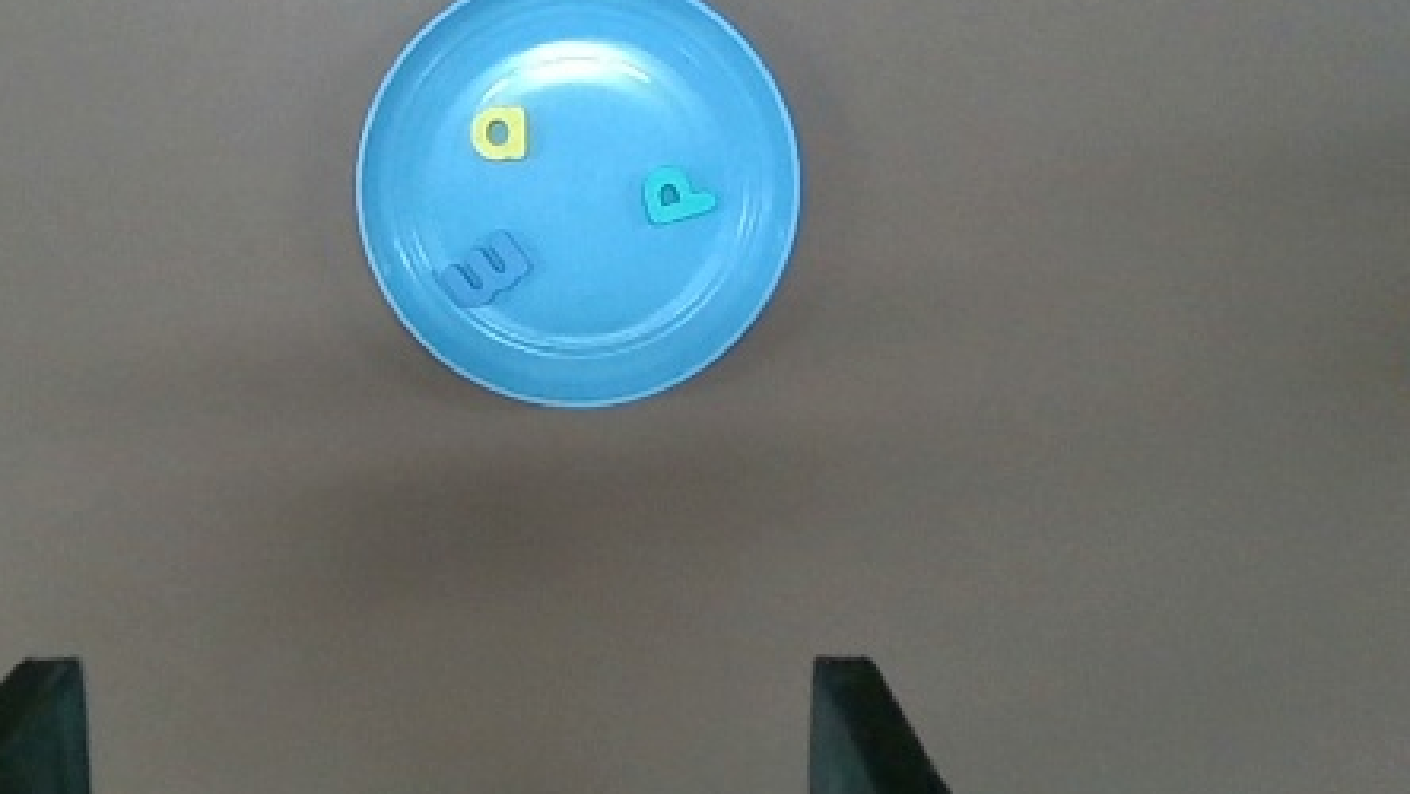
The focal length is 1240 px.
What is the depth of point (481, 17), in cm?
54.8
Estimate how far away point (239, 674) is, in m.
0.598
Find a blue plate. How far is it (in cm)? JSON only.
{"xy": [579, 173], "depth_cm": 56.5}
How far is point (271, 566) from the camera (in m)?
0.592
